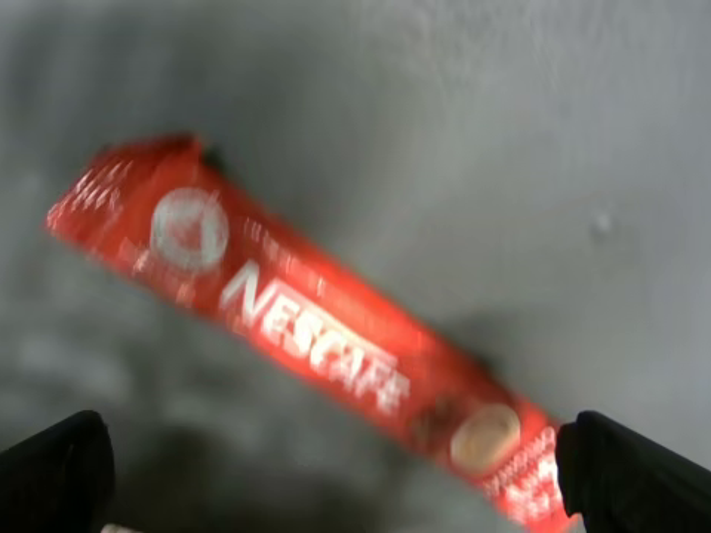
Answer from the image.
Let me know whether the point at column 442, row 381 is farther from the camera than 20cm. Answer yes or no.
No
Find the distance between the point at column 6, row 496 and the camera. Measure in cm.
6.6cm
Depth-wise, the point at column 132, row 373 or the point at column 391, row 493: which comes first?
The point at column 132, row 373
